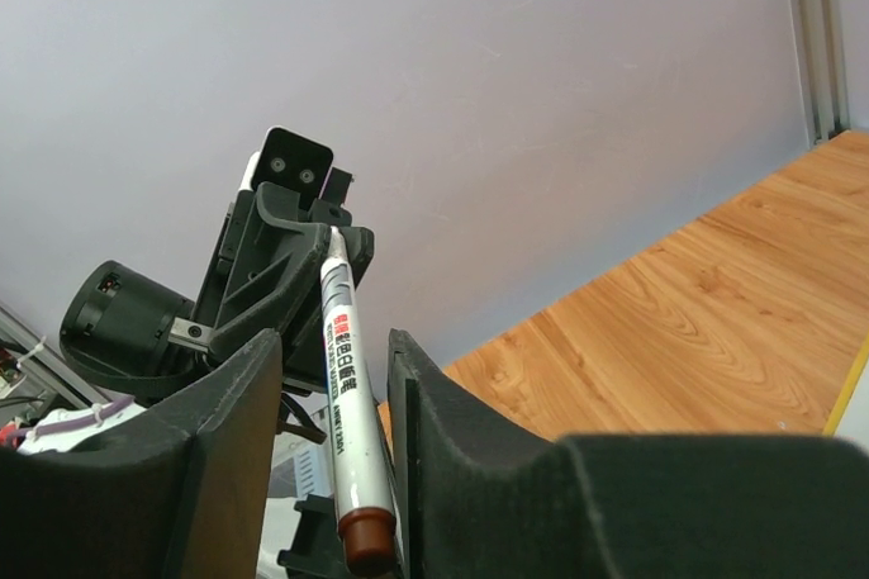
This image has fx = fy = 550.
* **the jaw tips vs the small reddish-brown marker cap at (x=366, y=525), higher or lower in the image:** higher
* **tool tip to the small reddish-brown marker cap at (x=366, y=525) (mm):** 62
